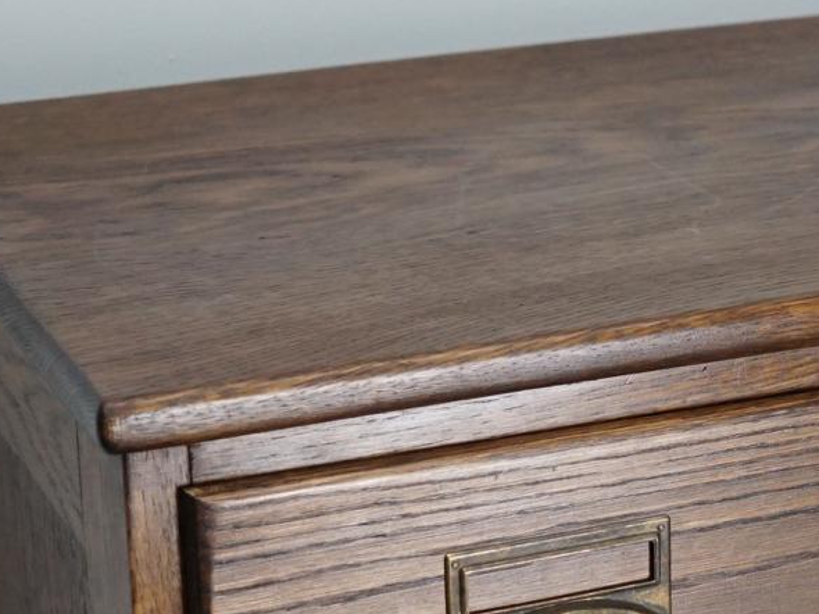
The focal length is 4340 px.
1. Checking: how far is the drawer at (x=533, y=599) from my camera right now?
Roughly 1.61 m.
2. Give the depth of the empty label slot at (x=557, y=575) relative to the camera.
1.61 m.
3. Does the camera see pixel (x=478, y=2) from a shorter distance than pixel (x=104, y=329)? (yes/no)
no
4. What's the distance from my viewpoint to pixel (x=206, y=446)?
Depth: 1.53 m.
